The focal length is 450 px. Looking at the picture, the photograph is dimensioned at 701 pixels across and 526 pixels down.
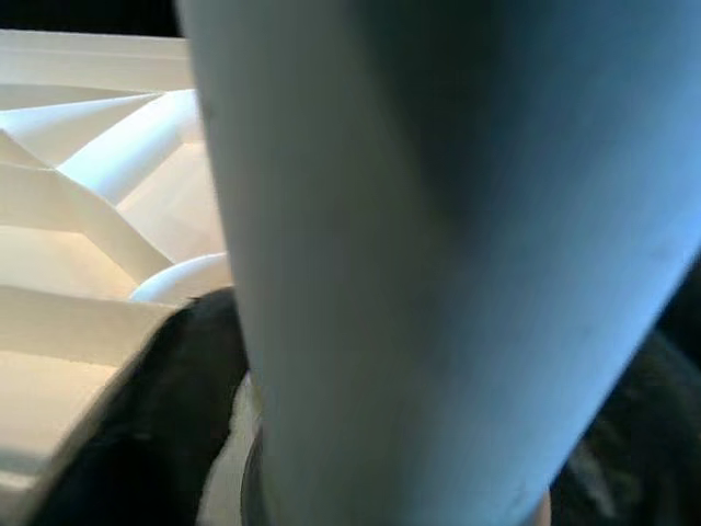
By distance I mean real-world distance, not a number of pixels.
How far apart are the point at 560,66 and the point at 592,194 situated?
0.048 feet

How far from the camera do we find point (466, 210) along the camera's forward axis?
50 mm

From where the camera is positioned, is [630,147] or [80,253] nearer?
[630,147]

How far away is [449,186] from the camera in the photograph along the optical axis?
0.049 m

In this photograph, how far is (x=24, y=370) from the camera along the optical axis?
12.0 cm

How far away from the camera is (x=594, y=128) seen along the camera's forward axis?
0.047 metres

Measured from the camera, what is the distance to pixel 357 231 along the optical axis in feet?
0.172

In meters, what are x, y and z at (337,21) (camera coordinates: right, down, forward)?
(-0.001, -0.021, 0.040)

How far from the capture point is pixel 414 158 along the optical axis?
1.89 inches

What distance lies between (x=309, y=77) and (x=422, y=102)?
0.038ft

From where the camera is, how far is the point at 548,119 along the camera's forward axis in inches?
1.81

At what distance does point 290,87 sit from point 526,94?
2.4 cm

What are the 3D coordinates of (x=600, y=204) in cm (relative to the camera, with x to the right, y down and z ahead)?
(2.9, -0.6, 5.0)

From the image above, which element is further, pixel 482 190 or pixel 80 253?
pixel 80 253

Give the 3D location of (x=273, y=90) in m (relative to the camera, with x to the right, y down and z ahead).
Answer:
(-0.008, -0.018, 0.048)

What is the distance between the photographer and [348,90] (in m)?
0.041

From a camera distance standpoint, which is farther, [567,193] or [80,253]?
[80,253]

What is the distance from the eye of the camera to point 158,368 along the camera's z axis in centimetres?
6.3

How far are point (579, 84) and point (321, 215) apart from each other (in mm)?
30

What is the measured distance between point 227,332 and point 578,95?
0.197 ft
